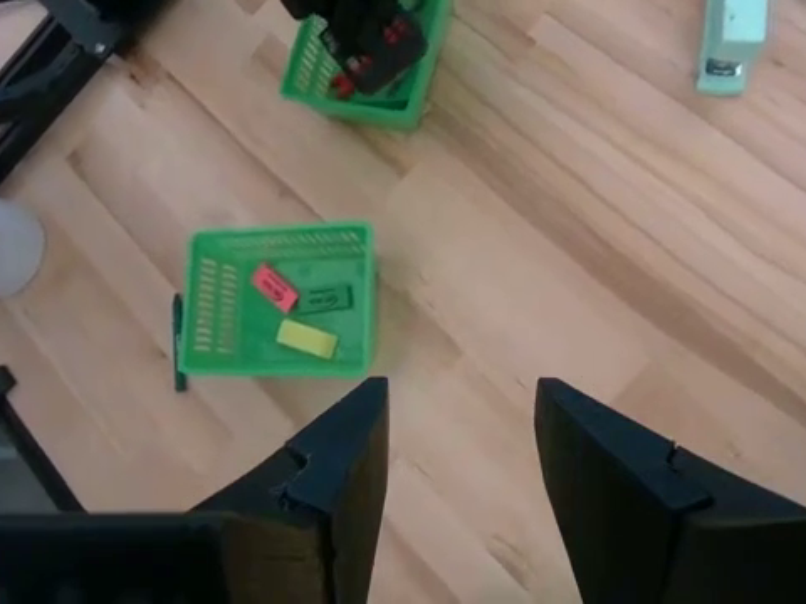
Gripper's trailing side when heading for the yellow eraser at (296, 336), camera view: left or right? right
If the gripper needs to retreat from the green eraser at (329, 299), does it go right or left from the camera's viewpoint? right
